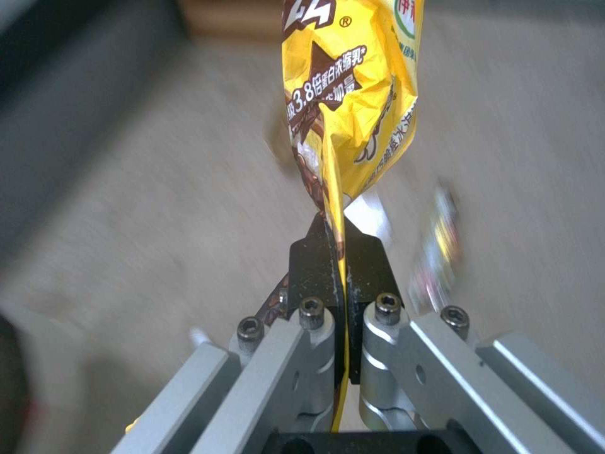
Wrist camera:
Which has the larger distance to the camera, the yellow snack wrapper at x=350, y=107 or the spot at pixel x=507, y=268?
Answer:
spot at pixel x=507, y=268
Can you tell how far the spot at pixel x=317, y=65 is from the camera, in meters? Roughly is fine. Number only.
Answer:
0.13
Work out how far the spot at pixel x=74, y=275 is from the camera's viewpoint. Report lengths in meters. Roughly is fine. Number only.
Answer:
0.56
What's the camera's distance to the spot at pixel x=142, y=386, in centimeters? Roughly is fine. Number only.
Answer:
45
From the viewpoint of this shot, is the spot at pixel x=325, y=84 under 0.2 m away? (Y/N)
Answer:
Y.
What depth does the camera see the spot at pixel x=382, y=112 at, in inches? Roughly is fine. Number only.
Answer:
5
